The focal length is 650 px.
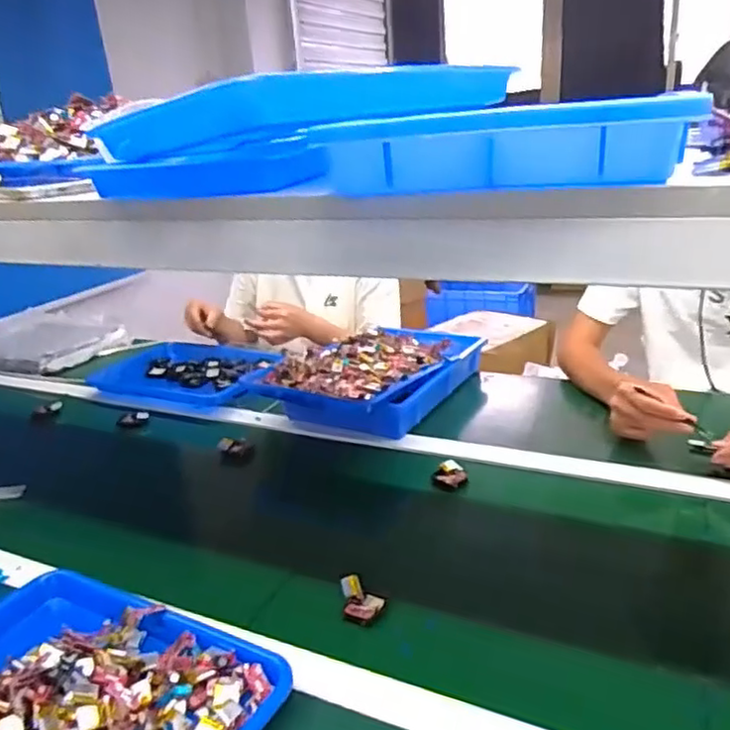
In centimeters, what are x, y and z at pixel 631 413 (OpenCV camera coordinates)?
(35.3, 6.4, 85.8)

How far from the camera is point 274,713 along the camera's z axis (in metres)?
0.513

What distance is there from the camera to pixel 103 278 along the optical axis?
2.082 meters

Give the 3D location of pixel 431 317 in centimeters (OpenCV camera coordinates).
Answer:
(29.3, -21.1, 285.5)

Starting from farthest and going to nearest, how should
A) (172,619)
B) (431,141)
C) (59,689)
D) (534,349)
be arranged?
(534,349) → (172,619) → (59,689) → (431,141)

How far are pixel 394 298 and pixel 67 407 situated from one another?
0.671 metres

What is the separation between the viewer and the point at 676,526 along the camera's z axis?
88.7 cm

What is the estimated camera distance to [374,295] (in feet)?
4.528

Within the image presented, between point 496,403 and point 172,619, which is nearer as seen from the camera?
point 172,619

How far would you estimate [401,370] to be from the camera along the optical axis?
96.0cm

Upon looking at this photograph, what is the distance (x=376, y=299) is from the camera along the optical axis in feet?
4.518

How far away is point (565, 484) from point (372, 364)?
0.323 m

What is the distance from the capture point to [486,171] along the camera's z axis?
0.373 m

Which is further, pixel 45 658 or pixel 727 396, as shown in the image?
pixel 727 396

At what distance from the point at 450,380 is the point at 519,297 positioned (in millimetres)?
1822

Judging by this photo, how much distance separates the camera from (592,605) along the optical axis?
81.4cm

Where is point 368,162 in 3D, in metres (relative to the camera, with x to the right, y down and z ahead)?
(0.002, -0.122, 0.390)

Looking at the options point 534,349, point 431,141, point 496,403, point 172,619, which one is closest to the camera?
point 431,141

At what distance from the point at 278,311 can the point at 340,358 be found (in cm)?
30.9

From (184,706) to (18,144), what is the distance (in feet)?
1.987

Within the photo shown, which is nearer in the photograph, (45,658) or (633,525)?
(45,658)

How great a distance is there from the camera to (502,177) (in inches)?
14.64

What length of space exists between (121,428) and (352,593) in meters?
0.609
